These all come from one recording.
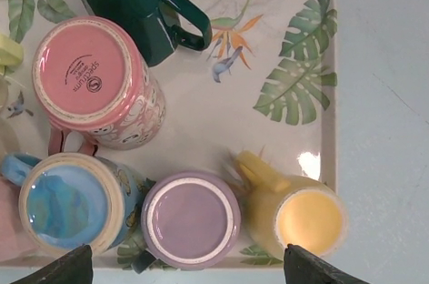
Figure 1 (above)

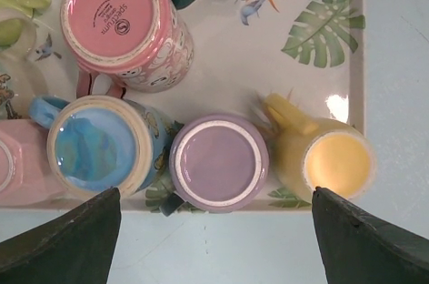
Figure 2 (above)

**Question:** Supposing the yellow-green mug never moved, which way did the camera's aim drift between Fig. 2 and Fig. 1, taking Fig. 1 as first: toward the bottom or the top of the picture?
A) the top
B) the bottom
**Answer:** B

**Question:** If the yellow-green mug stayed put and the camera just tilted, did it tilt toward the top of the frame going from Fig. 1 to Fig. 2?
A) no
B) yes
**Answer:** A

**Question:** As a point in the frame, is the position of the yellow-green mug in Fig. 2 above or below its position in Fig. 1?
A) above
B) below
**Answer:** A

